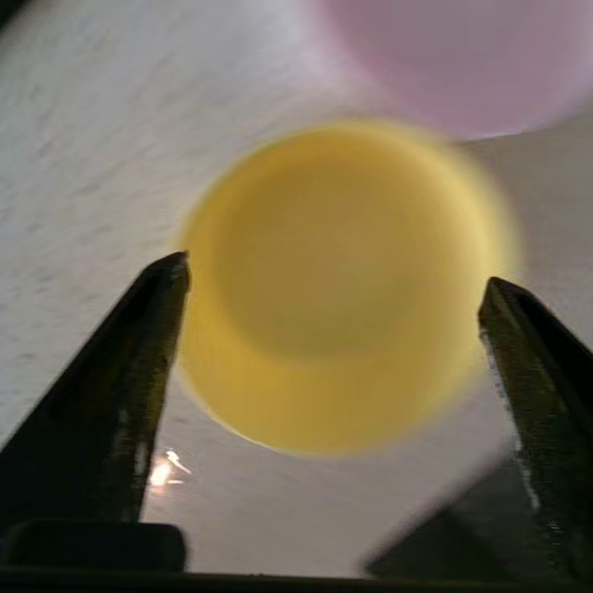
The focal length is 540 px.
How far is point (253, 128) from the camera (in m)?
0.206
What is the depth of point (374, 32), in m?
0.177
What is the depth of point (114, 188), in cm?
20.6
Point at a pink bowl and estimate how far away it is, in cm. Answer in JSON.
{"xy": [487, 67], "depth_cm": 18.5}
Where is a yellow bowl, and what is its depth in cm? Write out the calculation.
Location: (347, 237)
Endpoints: (345, 451), (350, 122)
Apparent size = √((350 - 345)² + (451 - 122)²) = 329 px
Physical size ≈ 12.7 cm
Distance from the camera = focal length · physical size / apparent size = 540 · 12.7 / 329 = 20.8 cm
